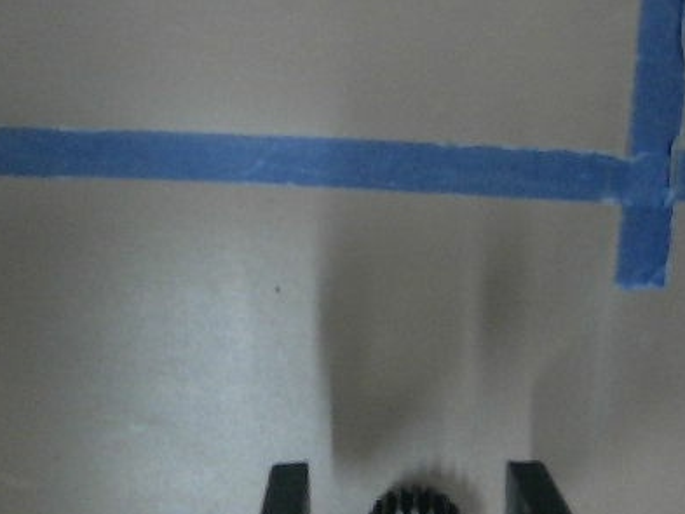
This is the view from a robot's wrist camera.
range to point (255, 51): 16.1 cm
range to point (326, 110): 16.2 cm
range to point (86, 473): 18.2 cm
range to point (2, 270): 17.5 cm
range to point (347, 385): 17.2 cm
range to point (419, 466): 17.4 cm
